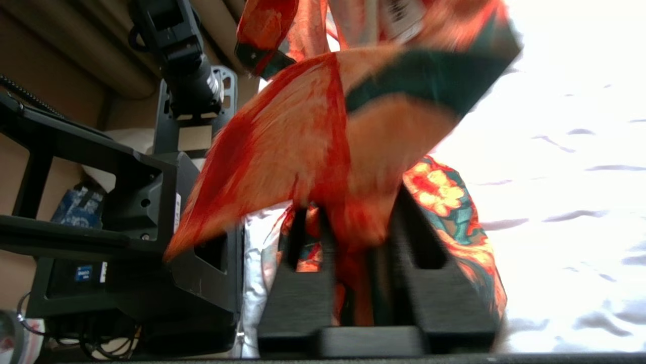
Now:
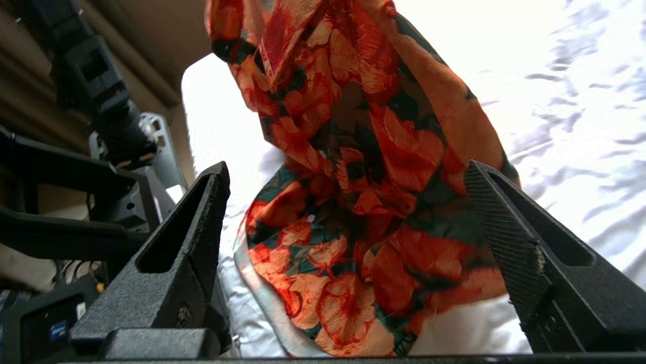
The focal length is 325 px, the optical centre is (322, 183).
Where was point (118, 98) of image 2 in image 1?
[188, 51]
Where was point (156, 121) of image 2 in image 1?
[228, 78]
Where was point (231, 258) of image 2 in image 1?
[259, 251]
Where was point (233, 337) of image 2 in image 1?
[238, 334]
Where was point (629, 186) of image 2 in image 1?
out of view
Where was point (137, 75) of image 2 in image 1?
[231, 14]
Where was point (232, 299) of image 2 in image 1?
[249, 295]
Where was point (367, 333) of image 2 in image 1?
out of view
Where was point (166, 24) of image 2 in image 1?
out of view
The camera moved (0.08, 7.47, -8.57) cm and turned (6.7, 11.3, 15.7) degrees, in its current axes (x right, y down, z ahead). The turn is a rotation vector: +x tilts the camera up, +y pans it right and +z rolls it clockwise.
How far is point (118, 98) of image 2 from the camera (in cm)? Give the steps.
In image 1: (188, 51)
Lens distortion: small
Without the rotation = (188, 51) rotated by (-6.7, -11.3, -15.7) degrees = (83, 133)
Shift in x = 83 - 118 = -35 px
Pixels from centre = 83 - 322 = -239 px
Depth = (focal length * move right - pixels from centre * move ahead) / shift = (325 * 0.08 - (-239) * (-8.57)) / (-35) = (26 - 2048.23) / (-35) = -2022.23 / (-35) = 57.8 cm
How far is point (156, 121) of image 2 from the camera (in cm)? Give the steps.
In image 1: (228, 78)
Lens distortion: small
Without the rotation = (228, 78) rotated by (-6.7, -11.3, -15.7) degrees = (136, 151)
Shift in y = 151 - 121 = 30 px
Pixels from centre = 151 - 183 = -32 px
Depth = (focal length * move down - pixels from centre * move ahead) / shift = (325 * 7.47 - (-32) * (-8.57)) / 30 = (2427.75 - 274.24) / 30 = 2153.51 / 30 = 71.8 cm
